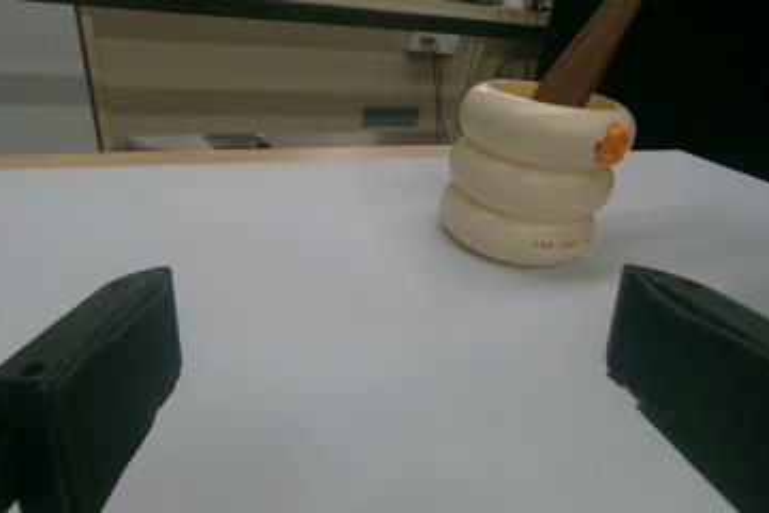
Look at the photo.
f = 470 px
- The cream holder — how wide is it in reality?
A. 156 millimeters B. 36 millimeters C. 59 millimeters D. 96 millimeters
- D.
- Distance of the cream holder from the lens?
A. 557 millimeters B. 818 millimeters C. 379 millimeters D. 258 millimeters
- D.
